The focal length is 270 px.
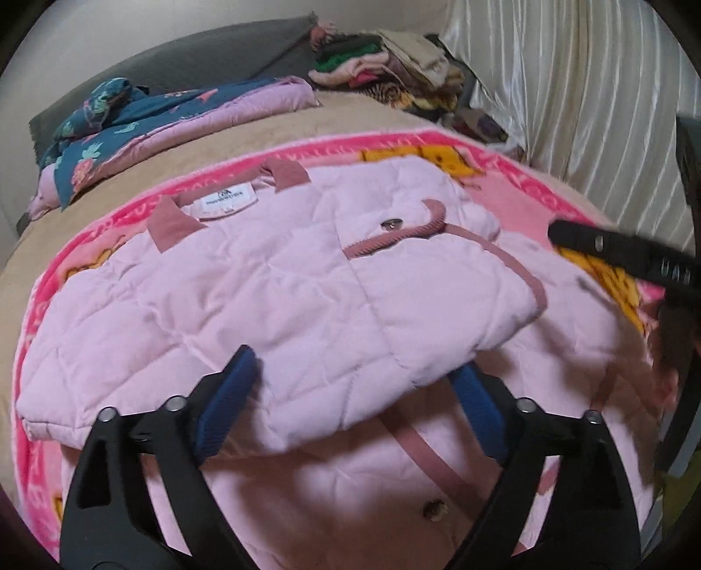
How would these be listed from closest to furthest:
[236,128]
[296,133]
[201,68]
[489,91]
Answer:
[296,133] < [236,128] < [201,68] < [489,91]

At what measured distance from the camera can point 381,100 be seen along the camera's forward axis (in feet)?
4.252

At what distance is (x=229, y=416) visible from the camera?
0.256 ft

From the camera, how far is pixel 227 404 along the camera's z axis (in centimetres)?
7.8

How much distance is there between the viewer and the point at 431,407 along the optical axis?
14.1cm

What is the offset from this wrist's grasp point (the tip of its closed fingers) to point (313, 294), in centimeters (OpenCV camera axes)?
(-1.8, -2.7, 0.2)

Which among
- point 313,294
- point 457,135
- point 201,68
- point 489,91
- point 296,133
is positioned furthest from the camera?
point 489,91

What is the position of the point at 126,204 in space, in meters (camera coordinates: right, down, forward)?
(-0.464, -0.154, 0.401)

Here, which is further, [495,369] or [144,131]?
[144,131]

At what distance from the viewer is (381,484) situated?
110mm

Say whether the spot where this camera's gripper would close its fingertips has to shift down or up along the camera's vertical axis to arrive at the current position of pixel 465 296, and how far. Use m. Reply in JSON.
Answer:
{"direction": "up", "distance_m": 0.027}

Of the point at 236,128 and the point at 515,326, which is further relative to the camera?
the point at 236,128

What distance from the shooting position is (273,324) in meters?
0.124

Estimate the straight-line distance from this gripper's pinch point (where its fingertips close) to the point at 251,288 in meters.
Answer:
0.062

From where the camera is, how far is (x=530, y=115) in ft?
3.652

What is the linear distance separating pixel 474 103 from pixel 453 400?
6.400ft

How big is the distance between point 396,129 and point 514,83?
4.152ft

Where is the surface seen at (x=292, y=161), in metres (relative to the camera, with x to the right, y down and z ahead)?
(-0.086, -0.173, 0.368)

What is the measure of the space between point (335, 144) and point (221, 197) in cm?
29.8

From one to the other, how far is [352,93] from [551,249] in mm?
1482

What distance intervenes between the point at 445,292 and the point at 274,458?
12.6 centimetres

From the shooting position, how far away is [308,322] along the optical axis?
0.402 feet

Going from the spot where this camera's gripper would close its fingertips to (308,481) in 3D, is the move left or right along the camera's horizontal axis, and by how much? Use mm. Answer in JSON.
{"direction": "left", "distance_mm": 22}

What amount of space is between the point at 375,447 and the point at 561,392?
13.3cm

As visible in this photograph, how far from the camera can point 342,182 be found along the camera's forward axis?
0.291 m

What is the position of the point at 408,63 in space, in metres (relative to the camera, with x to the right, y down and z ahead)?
(0.343, -1.272, 1.199)

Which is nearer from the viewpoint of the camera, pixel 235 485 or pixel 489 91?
pixel 235 485
